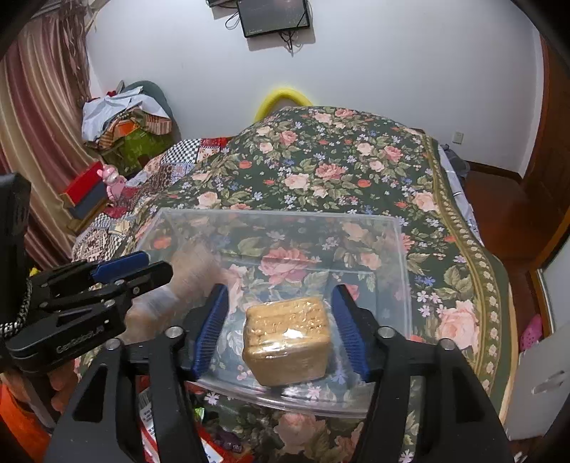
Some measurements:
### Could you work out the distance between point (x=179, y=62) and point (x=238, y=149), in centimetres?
I'd say 131.8 cm.

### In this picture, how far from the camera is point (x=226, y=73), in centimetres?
I'd say 113.9 cm.

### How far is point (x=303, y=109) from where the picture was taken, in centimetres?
58.7 cm or so.

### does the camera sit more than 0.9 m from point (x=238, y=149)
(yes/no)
no

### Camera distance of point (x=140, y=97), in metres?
That's 1.114 m.

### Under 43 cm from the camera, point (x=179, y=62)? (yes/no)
no

